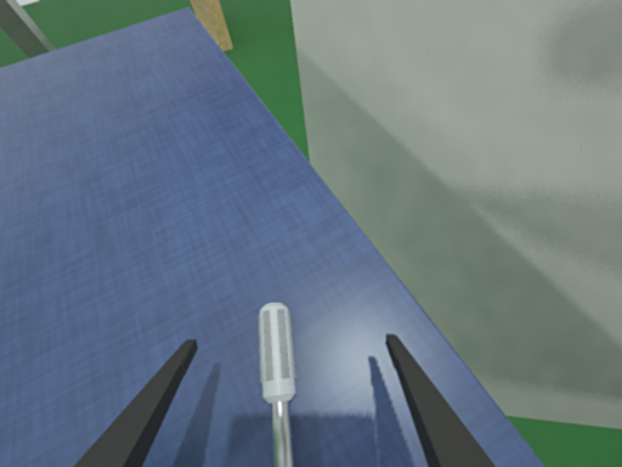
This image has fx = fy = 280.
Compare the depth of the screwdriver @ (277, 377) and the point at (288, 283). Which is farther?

the point at (288, 283)

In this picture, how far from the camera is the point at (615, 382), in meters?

approx. 0.278 meters

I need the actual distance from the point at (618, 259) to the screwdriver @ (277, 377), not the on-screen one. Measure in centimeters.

approx. 28.3 centimeters

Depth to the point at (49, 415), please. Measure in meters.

approx. 0.162 meters

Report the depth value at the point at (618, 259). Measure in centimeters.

approx. 22.5 centimeters

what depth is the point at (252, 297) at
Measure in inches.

approx. 7.4 inches

